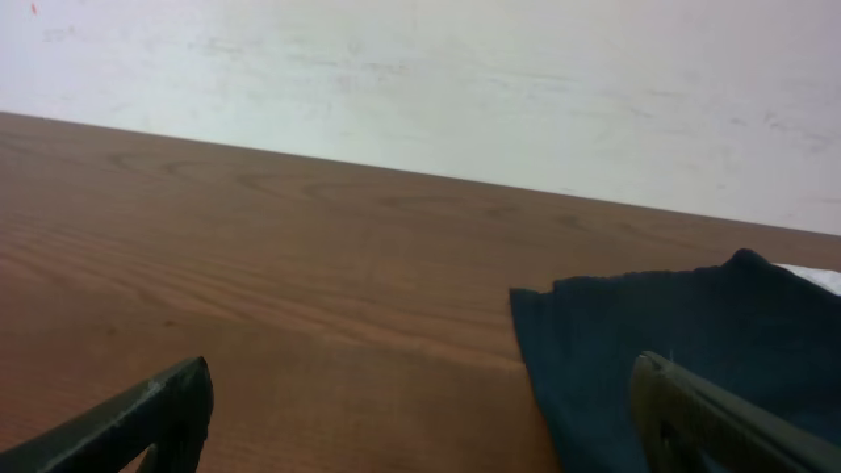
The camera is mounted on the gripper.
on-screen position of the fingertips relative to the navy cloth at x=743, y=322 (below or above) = Below.
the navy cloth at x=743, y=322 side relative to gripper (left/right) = Right.
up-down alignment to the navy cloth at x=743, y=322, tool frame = Down by 142 millimeters.
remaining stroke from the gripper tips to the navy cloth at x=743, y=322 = 221 millimeters.
